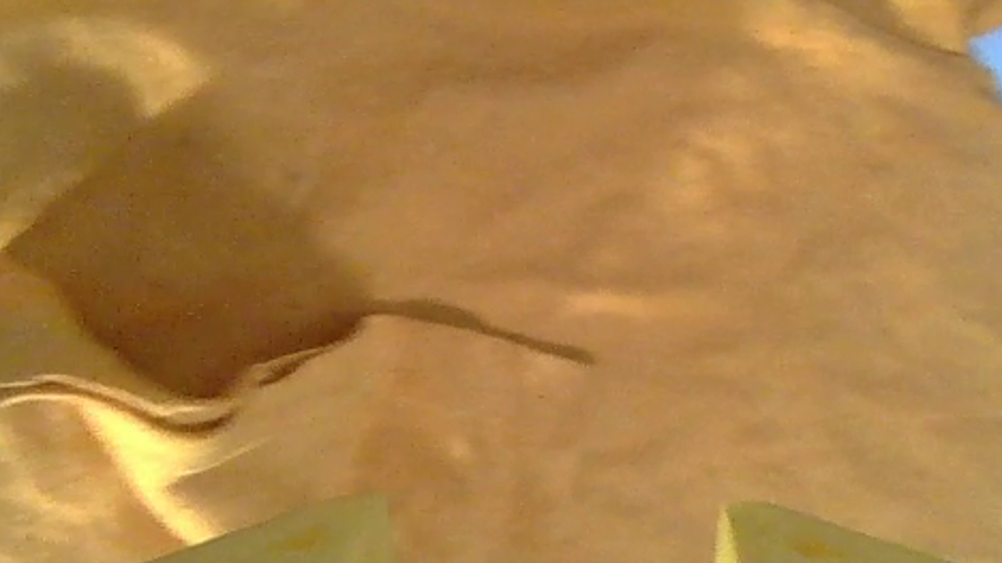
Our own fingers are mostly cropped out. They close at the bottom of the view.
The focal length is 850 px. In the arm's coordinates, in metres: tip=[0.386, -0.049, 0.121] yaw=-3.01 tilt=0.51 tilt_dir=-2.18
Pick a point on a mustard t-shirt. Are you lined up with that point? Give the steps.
Mustard t-shirt: at (718, 270)
Spot straight below the gripper: (380, 336)
Gap right in the image ≈ 0.089 m
Gap up in the image ≈ 0.011 m
Image right, in the arm's axes = (cos(yaw), sin(yaw)) = (cos(-3.01), sin(-3.01)) = (-0.991, -0.131)
Image up, in the arm's axes = (-sin(yaw), cos(yaw)) = (0.131, -0.991)
Move = gap right * image right + gap up * image up = 0.089 * (-0.991, -0.131) + 0.011 * (0.131, -0.991) = (-0.087, -0.023) m
Goal = tip + move = (0.386, -0.049) + (-0.087, -0.023) = (0.299, -0.072) m
Distance to move = sqrt((-0.087)^2 + (-0.023)^2) = 0.090 m
Lined up (within 0.02 m)? 0.090 >= 0.02, so no
